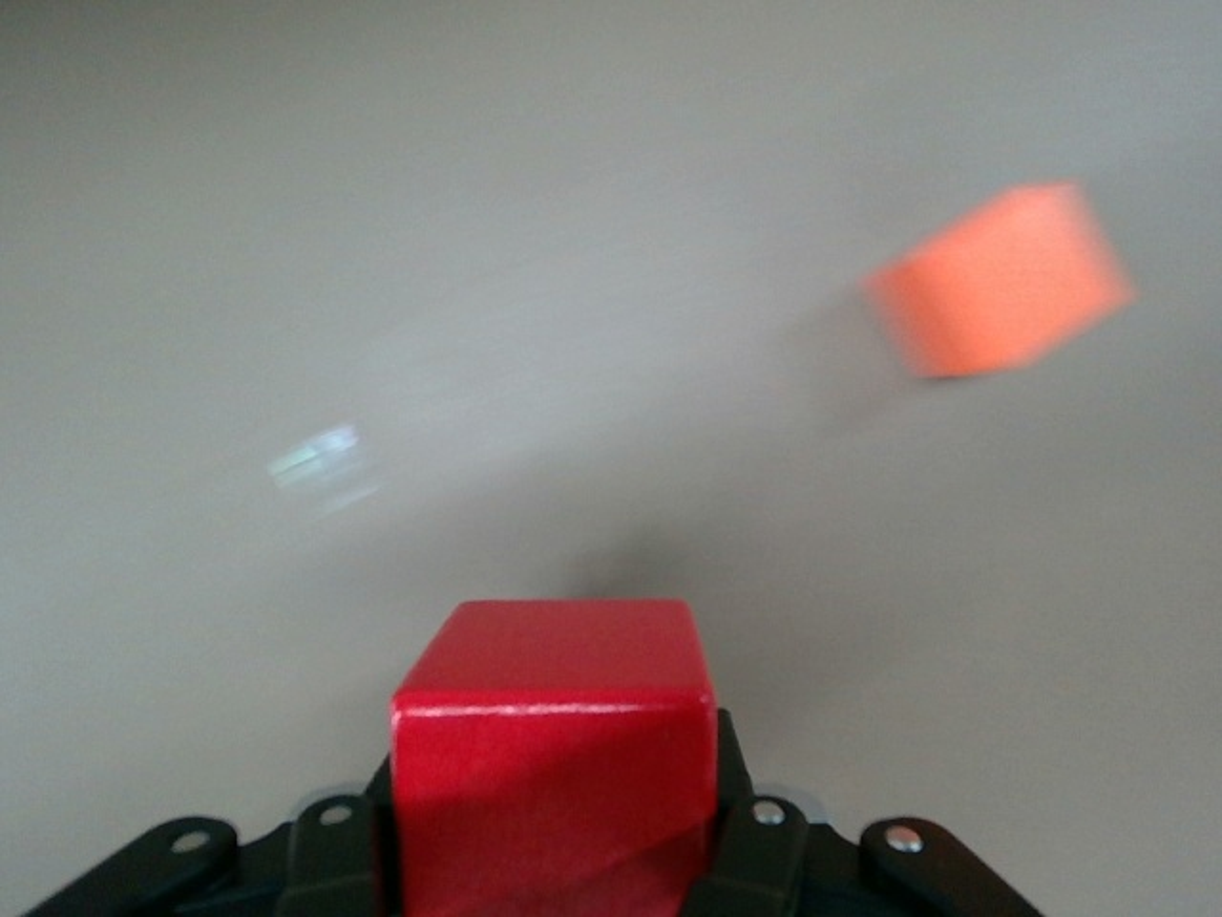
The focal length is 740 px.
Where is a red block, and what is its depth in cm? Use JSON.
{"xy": [554, 725], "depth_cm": 11.5}
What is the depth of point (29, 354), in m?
0.276
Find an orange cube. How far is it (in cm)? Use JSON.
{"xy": [1024, 272], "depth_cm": 25.8}
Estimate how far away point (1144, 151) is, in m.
0.306
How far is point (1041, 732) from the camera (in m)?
0.315
